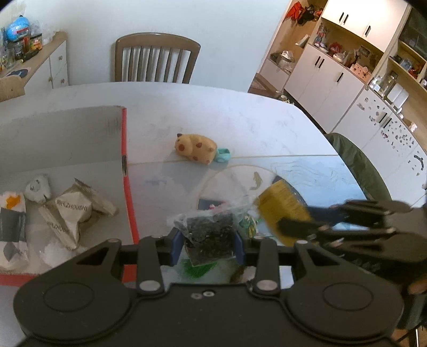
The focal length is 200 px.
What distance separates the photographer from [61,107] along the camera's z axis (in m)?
0.354

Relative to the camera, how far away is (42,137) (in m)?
0.217

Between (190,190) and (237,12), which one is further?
(237,12)

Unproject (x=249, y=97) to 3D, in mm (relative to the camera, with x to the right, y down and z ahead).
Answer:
(132, -277, 603)

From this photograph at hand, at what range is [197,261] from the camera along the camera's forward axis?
0.137 meters

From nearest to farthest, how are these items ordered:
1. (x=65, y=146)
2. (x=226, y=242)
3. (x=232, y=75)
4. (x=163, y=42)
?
(x=226, y=242) → (x=65, y=146) → (x=163, y=42) → (x=232, y=75)

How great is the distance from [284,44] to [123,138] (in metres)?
3.219

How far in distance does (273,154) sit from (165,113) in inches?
10.60

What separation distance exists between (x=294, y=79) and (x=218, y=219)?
277.9 cm

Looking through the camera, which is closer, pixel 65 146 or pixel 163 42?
pixel 65 146

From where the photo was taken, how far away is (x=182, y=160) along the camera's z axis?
36.2 cm

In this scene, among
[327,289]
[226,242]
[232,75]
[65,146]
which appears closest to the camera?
[327,289]

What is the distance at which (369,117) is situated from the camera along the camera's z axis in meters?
1.444

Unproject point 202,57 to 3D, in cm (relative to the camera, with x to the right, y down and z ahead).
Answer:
(-4.5, -78.4, 108.4)

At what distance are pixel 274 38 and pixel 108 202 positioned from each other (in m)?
3.191

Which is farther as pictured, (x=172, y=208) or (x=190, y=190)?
(x=190, y=190)

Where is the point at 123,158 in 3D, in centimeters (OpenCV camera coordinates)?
(-9.2, -2.5, 19.9)

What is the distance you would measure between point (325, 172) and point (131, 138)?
493 mm

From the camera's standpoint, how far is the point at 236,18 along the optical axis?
2.933 feet

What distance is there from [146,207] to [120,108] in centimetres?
14.8

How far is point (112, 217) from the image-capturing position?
254 mm

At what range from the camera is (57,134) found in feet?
0.742

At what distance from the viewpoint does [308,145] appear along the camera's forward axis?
54.1 centimetres
